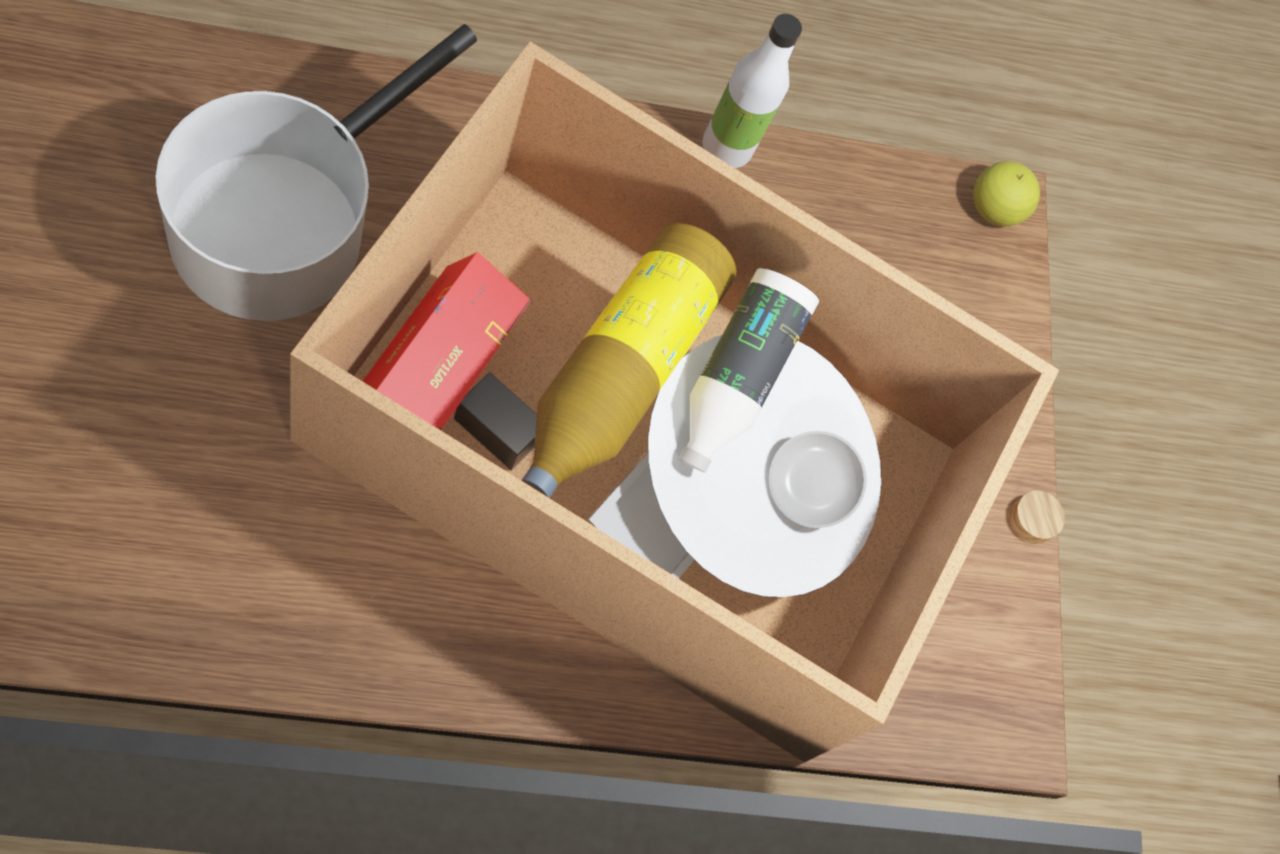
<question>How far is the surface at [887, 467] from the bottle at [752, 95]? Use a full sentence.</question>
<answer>The direct distance between the surface at [887, 467] and the bottle at [752, 95] works out to 42 cm.</answer>
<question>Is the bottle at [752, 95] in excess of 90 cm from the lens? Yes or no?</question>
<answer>Yes</answer>
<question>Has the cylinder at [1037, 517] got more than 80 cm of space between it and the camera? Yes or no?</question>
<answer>Yes</answer>
